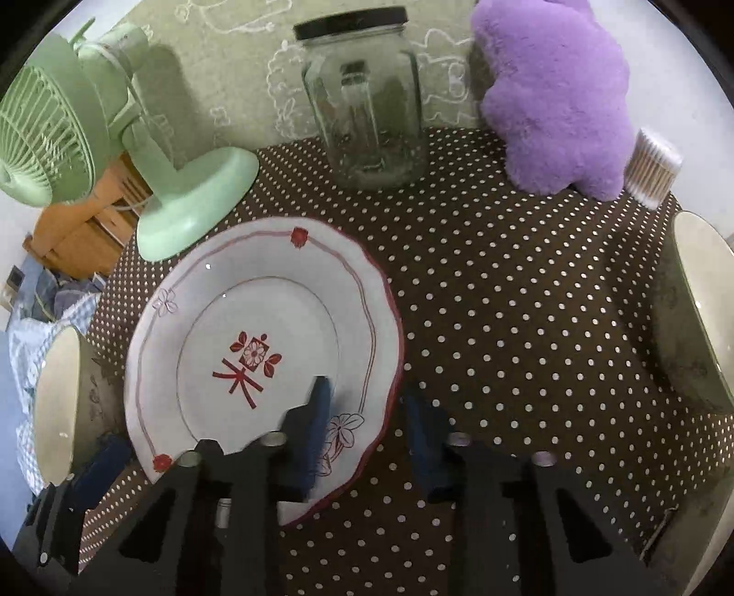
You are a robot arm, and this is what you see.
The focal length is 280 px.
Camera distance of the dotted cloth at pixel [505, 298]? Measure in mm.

146 mm, roughly.

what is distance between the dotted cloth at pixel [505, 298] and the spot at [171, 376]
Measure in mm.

Best guess: 211 mm.

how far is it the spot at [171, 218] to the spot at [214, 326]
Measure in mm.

Roughly 155 mm in a straight line.

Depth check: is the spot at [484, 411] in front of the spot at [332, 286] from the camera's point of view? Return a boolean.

True

